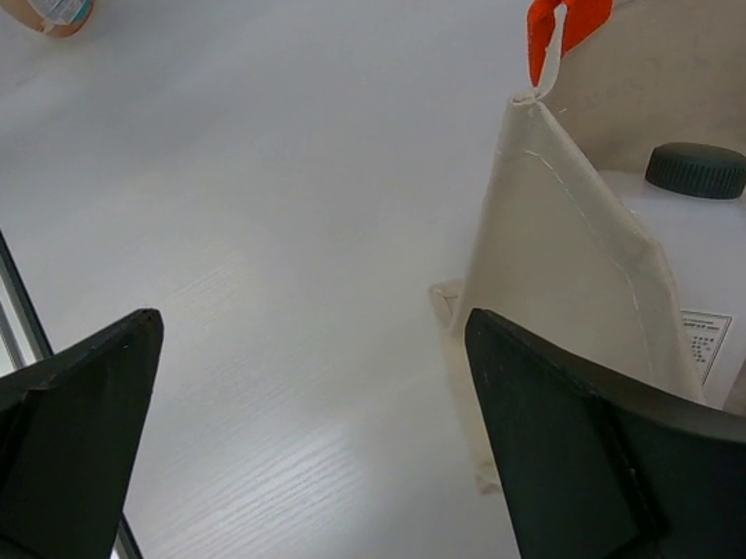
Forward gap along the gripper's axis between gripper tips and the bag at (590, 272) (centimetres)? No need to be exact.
4 cm
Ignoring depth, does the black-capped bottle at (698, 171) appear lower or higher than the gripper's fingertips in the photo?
higher
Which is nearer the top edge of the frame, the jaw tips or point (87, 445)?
the jaw tips
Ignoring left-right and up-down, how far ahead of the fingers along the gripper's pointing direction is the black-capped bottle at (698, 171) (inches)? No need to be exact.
3 in
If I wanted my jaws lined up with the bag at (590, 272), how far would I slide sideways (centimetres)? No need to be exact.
10 cm right
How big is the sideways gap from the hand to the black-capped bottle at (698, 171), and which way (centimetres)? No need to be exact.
16 cm right
